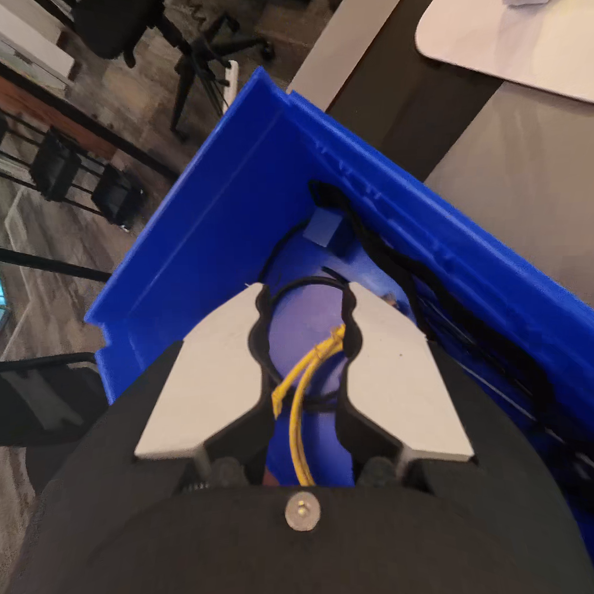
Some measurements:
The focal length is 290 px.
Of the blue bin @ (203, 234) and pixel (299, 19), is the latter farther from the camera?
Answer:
Yep
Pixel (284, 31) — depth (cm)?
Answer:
143.2cm
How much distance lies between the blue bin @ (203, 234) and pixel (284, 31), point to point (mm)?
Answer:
1709mm
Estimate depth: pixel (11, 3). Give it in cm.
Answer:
261.1cm
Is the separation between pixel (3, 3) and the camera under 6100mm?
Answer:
Yep
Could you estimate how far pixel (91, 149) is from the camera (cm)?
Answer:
202.2cm
